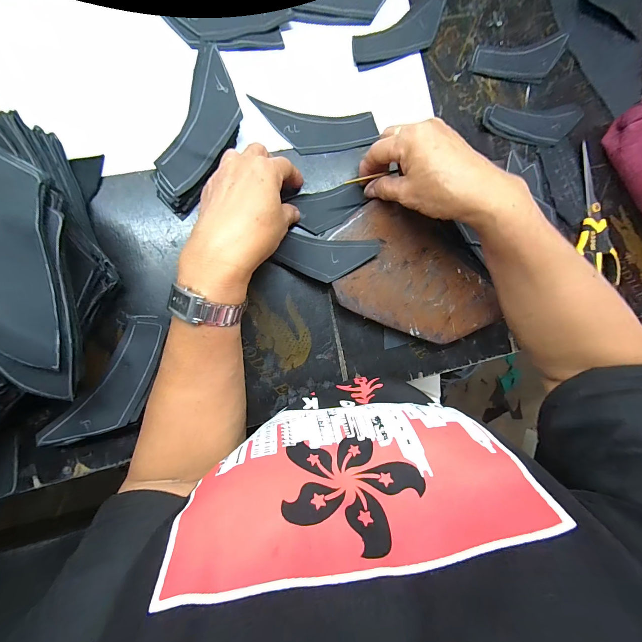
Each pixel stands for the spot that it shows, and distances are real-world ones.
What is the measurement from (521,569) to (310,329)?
0.236m

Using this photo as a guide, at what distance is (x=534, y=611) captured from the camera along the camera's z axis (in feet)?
0.422

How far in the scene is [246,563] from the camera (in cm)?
14.5

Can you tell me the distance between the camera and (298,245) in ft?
0.997

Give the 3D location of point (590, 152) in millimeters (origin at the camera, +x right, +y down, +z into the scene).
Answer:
(341, -214, 389)

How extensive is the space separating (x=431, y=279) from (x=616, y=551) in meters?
0.245

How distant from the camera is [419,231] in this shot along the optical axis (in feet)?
1.077

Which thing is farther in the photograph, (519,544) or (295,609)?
(519,544)

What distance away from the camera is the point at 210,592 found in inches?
5.29

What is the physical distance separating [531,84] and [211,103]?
38.7 cm

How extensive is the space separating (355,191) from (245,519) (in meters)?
0.310

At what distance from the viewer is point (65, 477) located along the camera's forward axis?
0.876ft

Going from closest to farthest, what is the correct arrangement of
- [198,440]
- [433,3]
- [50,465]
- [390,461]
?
[390,461], [198,440], [50,465], [433,3]

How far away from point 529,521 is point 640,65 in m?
0.598

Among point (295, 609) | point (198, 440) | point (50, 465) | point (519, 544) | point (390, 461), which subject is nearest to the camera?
point (295, 609)

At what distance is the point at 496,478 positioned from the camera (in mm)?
185

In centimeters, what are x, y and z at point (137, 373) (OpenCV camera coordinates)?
(-16.6, 4.7, 26.3)

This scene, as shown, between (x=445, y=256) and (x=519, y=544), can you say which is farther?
(x=445, y=256)

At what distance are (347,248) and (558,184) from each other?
30.1cm

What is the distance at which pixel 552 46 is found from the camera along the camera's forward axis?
37.9cm

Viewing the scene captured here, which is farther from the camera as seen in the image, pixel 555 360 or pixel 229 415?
pixel 555 360

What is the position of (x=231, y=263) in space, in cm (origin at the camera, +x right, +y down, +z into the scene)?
(-6.3, -4.0, 20.6)

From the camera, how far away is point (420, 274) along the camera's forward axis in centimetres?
32.8
